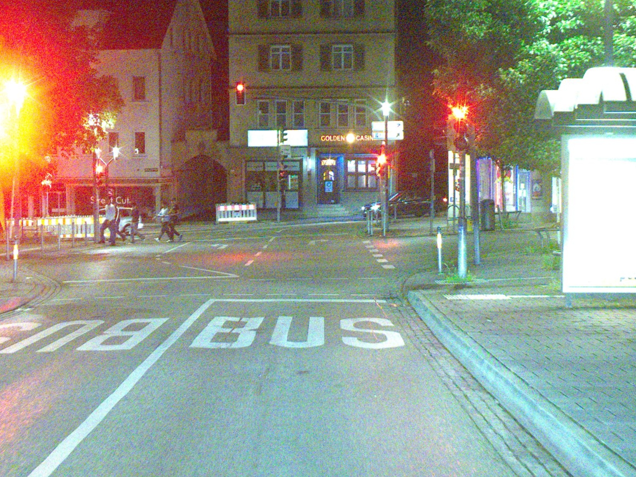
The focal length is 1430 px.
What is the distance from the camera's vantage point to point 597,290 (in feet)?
59.6

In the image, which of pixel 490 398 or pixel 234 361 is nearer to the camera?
pixel 490 398

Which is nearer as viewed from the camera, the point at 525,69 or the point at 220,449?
the point at 220,449

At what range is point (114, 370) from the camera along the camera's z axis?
13.0 m

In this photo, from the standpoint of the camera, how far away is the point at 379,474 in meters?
8.06

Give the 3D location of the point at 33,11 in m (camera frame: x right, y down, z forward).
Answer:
(-10.68, -8.43, 53.42)

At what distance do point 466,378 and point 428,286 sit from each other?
12.1 metres

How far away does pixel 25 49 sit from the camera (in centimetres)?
5151

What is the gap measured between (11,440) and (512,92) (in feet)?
45.6

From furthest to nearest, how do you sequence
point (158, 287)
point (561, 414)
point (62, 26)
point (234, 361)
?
point (62, 26)
point (158, 287)
point (234, 361)
point (561, 414)

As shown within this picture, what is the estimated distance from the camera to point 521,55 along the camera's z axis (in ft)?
71.7

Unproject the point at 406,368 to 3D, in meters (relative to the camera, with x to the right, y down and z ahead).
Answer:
(0.82, 1.20, 13.22)

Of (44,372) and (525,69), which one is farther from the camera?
(525,69)

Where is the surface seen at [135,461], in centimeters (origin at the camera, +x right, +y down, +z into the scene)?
(-108, 131, 843)

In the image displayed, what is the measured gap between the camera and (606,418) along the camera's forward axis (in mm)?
9096

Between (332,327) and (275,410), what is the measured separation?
702 cm

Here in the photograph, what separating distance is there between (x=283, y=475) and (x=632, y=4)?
14054 mm

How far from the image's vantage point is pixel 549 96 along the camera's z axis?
20693 mm

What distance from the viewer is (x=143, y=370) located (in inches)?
507

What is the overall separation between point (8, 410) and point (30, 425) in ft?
2.76

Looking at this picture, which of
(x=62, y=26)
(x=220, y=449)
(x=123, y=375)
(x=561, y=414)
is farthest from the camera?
(x=62, y=26)

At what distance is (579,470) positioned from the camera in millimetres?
8301

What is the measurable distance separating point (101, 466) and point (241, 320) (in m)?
10.2
